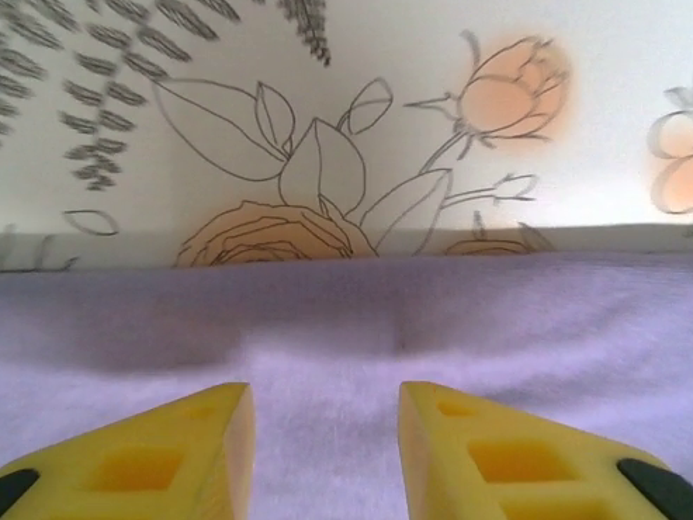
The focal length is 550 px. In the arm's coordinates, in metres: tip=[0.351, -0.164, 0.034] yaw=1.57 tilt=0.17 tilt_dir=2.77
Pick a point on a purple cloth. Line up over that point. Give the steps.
Purple cloth: at (326, 347)
Where the gripper would land: (323, 371)
Error right in the image ≈ 0.001 m
Error up in the image ≈ 0.005 m
Image right, in the arm's axes = (cos(yaw), sin(yaw)) = (cos(1.57), sin(1.57)) = (0.001, 1.000)
Image up, in the arm's axes = (-sin(yaw), cos(yaw)) = (-1.000, 0.001)
Move = error right × image right + error up × image up = 0.001 × (0.001, 1.000) + 0.005 × (-1.000, 0.001) = (-0.005, 0.001) m
Goal = tip + move = (0.351, -0.164) + (-0.005, 0.001) = (0.346, -0.163) m
Distance to move = √((-0.005)² + 0.001²) = 0.005 m
Lined up before moving (within 0.02 m)? 0.005 < 0.02, so yes
